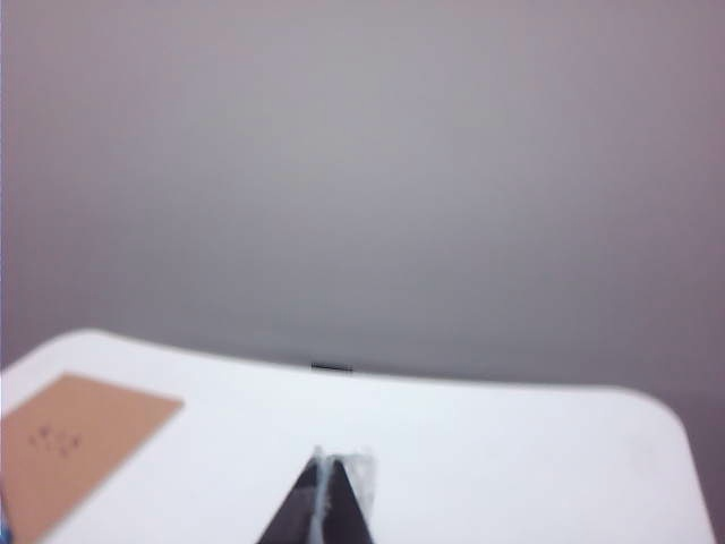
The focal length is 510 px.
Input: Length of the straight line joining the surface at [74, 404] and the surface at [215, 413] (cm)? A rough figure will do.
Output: roughly 16 cm
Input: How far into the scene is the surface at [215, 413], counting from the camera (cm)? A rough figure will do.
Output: That's 51 cm.
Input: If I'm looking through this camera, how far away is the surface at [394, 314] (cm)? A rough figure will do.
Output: 90 cm.
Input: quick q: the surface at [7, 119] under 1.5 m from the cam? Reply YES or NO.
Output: YES.
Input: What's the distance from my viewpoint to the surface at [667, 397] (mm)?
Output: The depth is 801 mm.
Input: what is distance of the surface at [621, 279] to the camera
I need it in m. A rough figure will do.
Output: I'd estimate 0.74 m.
